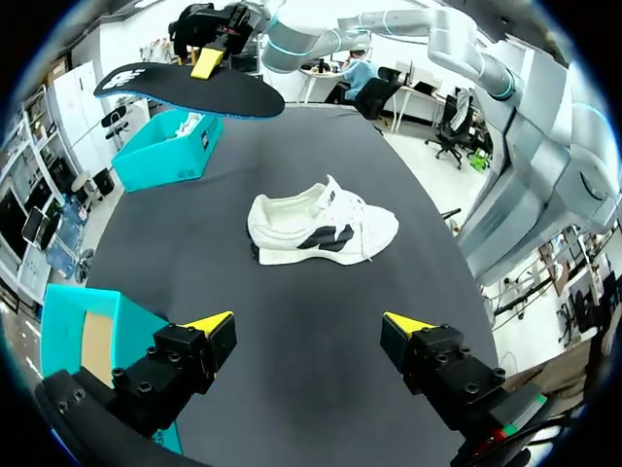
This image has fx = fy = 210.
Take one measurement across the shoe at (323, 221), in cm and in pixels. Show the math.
True span: about 12.7 cm
Edges: (323, 185), (323, 257)
Span in the image = 257 - 185 = 72 px
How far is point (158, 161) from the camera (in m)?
0.424
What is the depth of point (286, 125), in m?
0.731
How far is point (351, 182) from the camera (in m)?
0.530
